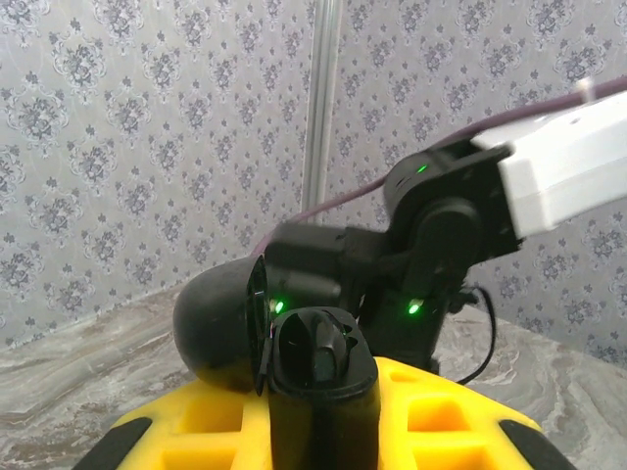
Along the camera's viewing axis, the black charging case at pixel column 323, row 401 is 6.0 cm out.
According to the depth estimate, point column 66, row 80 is 49.2 cm from the camera.
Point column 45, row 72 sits 47.3 cm from the camera.
